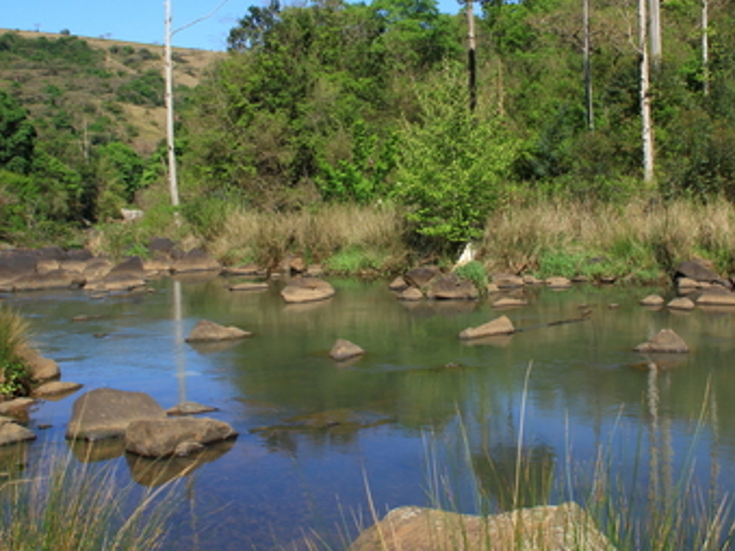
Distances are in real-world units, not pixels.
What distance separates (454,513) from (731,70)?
831 inches

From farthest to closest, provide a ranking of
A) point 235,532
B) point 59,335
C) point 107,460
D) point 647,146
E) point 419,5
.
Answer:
point 419,5 → point 647,146 → point 59,335 → point 107,460 → point 235,532

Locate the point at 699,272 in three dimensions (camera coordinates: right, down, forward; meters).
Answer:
(6.18, -0.06, 17.68)

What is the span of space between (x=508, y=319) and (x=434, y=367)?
107 inches

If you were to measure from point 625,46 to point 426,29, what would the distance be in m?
16.1

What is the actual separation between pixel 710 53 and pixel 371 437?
26.6m

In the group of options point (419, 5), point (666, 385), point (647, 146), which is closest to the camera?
point (666, 385)

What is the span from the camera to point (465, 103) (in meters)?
20.7

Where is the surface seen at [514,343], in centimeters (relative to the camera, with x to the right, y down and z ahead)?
(202, 93, 1317)

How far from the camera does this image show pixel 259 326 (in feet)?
51.3

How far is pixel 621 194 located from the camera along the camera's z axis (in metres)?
22.4

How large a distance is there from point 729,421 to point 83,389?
7.02 metres

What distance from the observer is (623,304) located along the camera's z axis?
16.5 m

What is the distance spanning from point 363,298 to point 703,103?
10421mm

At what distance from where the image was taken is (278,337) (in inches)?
570

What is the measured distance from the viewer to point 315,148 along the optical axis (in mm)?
31539

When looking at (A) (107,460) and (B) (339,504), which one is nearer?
(B) (339,504)

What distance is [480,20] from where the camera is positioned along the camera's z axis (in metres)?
48.0

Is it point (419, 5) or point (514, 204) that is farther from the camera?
point (419, 5)

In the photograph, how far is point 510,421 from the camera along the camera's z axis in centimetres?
889

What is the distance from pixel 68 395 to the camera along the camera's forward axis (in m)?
11.1

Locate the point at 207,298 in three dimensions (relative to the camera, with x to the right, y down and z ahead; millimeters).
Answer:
(-3245, 456, 20035)

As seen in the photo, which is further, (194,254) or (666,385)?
(194,254)
